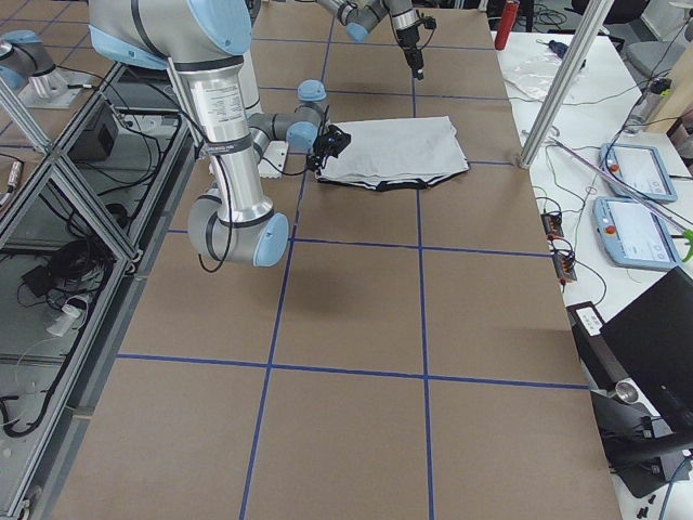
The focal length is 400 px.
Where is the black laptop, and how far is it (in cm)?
(652, 336), 86.7 cm
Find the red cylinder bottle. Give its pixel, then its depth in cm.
(508, 17), 197.7 cm
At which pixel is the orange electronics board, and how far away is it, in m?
(552, 226), 1.381 m
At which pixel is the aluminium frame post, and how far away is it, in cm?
(595, 20), 101.5 cm
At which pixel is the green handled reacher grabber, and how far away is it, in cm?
(600, 172), 153.9 cm
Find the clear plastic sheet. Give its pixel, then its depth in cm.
(535, 74), 197.0 cm
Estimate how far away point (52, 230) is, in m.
2.188
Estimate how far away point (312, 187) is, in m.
1.385
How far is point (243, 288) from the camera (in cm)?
115.2
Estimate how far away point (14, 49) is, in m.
1.492
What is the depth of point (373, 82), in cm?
176.6
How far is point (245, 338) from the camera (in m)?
1.066
